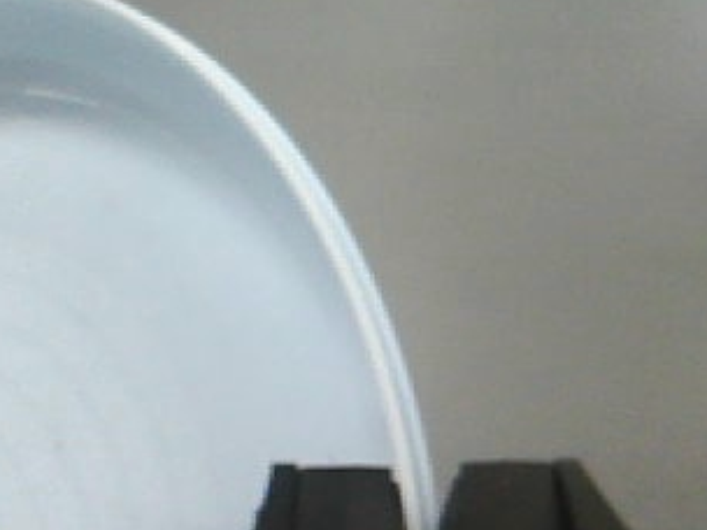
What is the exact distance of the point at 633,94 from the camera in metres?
1.787

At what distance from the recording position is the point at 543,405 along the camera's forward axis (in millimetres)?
1308

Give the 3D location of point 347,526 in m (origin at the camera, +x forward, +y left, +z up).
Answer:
(0.099, 0.000, -0.022)

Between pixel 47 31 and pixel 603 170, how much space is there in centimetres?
153.7

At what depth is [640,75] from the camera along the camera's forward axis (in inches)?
71.32

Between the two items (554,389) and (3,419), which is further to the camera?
(554,389)

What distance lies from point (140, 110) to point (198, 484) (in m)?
0.050

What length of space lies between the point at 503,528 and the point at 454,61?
1.784m

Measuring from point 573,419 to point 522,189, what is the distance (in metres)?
0.400

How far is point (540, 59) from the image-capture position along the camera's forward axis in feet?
6.119

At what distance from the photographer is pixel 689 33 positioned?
6.168 ft

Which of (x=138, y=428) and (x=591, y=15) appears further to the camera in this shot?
(x=591, y=15)

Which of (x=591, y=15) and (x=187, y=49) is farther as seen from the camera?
(x=591, y=15)

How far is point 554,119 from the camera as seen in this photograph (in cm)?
172.8

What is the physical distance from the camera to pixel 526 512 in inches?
4.01

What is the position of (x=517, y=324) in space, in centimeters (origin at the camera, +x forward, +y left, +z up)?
(140.2, -20.1, -7.3)

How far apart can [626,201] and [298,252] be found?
1.498 meters

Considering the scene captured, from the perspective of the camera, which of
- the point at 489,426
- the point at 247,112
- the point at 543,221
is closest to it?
the point at 247,112

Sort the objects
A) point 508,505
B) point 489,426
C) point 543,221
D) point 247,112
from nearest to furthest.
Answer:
1. point 508,505
2. point 247,112
3. point 489,426
4. point 543,221

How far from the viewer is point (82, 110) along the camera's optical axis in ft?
0.533

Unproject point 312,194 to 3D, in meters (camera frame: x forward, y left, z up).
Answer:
(0.136, 0.005, 0.008)

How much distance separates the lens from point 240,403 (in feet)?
0.489

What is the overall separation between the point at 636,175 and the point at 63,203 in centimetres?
155.4
